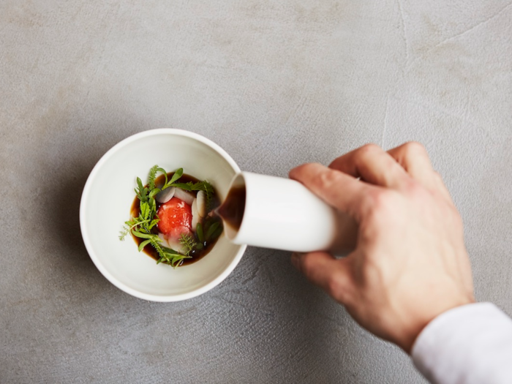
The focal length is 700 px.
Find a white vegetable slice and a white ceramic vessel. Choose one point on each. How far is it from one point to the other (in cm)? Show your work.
White vegetable slice: pixel (194, 215), depth ≈ 57.4 cm
White ceramic vessel: pixel (121, 197), depth ≈ 55.6 cm
Offset in the image plane ≈ 5.9 cm
Depth offset = 57.4 − 55.6 = 1.8 cm
Total distance = √(offset in the image plane² + depth offset²) = √(5.9² + 1.8²) = 6.2 cm
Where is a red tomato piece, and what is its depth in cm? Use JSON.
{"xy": [175, 218], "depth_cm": 57.2}
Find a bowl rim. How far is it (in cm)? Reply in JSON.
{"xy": [88, 241], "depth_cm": 50.8}
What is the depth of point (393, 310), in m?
0.450
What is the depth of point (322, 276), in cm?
47.4
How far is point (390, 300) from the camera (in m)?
0.449
